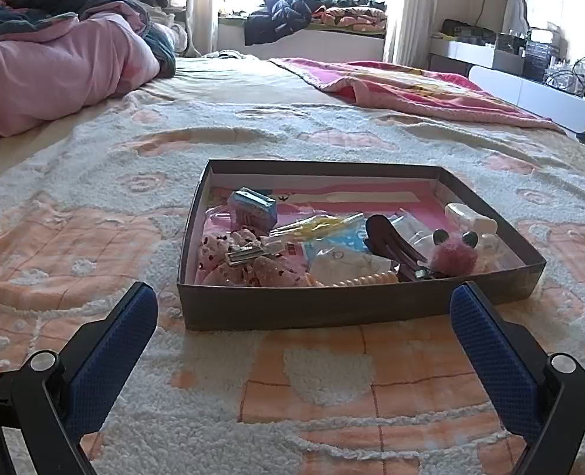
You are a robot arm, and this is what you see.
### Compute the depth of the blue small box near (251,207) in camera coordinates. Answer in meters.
0.336m

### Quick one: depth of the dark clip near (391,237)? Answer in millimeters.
318mm

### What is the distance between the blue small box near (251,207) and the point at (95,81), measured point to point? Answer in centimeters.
63.0cm

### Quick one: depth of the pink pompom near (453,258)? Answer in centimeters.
25.7cm

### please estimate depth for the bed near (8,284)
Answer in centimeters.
23.3cm

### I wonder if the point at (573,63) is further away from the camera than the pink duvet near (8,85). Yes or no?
yes

